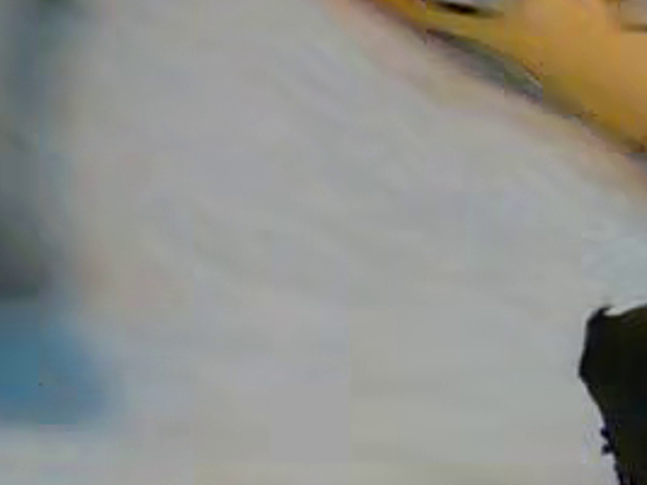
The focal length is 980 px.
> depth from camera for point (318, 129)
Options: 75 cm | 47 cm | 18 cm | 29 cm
47 cm
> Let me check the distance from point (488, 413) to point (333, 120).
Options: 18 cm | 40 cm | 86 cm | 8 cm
18 cm
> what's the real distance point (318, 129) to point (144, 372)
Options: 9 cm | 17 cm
17 cm
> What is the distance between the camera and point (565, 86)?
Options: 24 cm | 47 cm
47 cm
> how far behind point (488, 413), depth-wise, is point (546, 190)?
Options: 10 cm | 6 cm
10 cm
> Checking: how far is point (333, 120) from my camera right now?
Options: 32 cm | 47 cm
47 cm
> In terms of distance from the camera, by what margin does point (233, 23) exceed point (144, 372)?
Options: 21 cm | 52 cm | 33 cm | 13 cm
21 cm
